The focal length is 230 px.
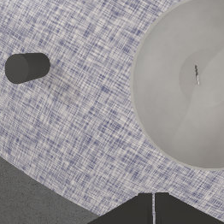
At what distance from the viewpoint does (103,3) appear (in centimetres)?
26.6

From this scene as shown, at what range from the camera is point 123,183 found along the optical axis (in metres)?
0.329

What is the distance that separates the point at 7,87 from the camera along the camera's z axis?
0.318m

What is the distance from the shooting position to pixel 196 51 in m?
0.260

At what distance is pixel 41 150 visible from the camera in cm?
33.6

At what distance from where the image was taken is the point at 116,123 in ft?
1.001

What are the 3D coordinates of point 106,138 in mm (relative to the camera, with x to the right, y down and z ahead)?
(-8, 37, 313)

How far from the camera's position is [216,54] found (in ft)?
0.841

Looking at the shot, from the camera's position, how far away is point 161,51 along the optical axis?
25.1 cm

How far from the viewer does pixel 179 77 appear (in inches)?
10.70
